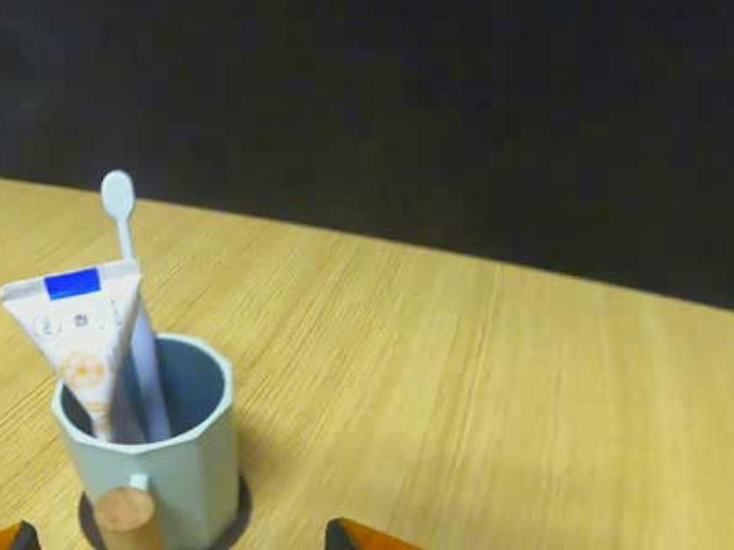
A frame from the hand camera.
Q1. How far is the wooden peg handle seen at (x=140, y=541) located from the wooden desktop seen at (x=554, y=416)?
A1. 0.280 m

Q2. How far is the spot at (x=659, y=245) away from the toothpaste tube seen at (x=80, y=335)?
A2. 0.442 m

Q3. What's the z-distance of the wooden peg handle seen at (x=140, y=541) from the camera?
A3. 0.178 m

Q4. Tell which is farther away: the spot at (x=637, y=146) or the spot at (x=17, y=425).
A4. the spot at (x=637, y=146)

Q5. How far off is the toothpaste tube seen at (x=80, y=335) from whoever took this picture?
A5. 0.174 m

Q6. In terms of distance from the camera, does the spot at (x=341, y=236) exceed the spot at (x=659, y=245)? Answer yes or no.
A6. yes

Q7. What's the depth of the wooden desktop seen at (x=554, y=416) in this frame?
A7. 0.371 m

